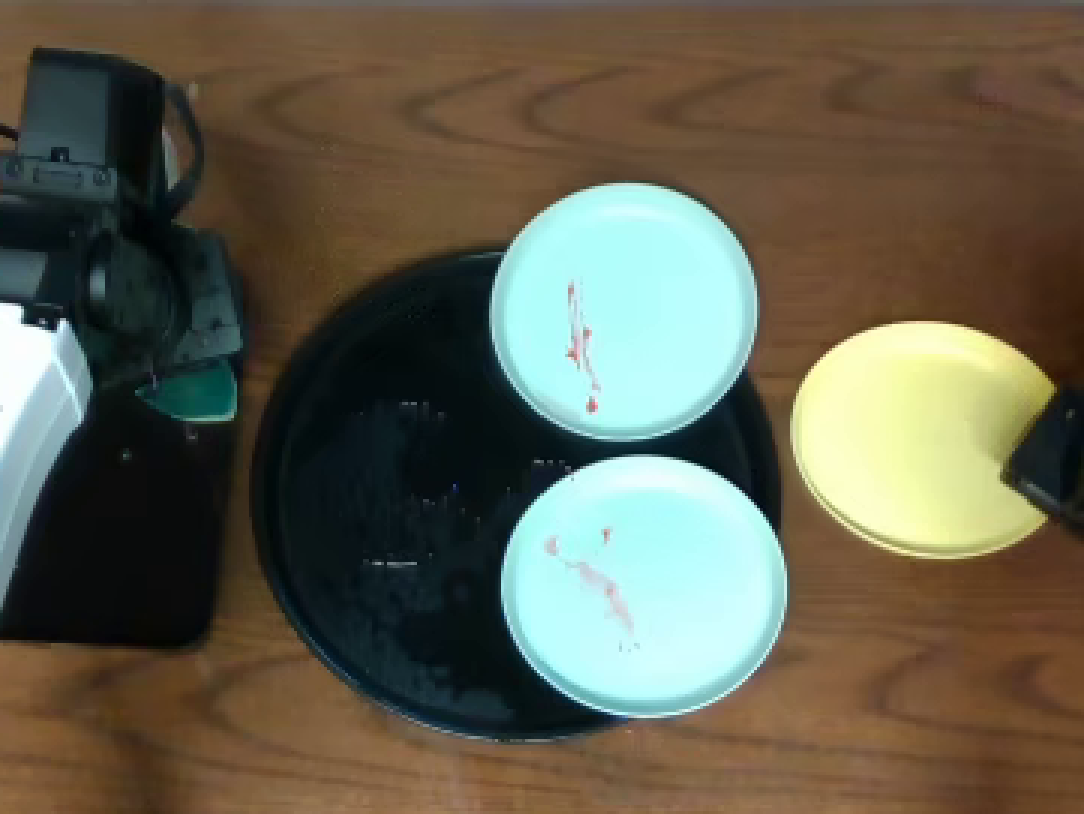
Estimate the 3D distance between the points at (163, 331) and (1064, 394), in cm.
53.3
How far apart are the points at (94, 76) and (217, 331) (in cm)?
15.8
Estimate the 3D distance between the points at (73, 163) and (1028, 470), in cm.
57.2
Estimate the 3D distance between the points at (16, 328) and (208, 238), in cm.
21.3
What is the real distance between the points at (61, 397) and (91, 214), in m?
0.073
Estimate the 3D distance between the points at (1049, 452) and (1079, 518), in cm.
4.3
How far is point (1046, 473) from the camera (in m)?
0.813
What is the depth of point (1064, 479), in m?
0.811
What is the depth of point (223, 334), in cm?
69.6
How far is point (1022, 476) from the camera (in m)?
0.820
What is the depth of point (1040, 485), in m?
0.814
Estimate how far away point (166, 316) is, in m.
0.660
